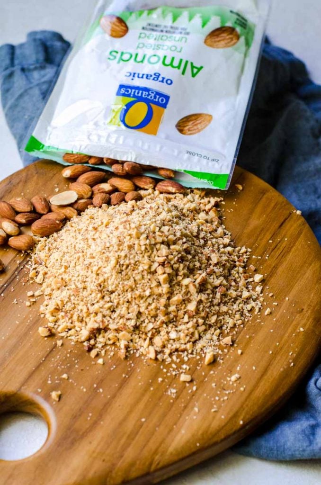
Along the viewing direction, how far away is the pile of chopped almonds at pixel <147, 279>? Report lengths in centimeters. Close to 63.1 cm.
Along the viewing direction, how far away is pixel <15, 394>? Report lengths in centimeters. Close to 60.4 cm.
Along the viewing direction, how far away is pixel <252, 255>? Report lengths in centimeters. Close to 67.7 cm.
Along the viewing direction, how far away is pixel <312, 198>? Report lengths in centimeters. Close to 74.7 cm.
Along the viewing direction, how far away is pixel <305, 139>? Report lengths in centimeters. Close to 78.3 cm.
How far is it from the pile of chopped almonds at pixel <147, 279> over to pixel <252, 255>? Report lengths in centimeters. About 9.3 cm, straight-line.
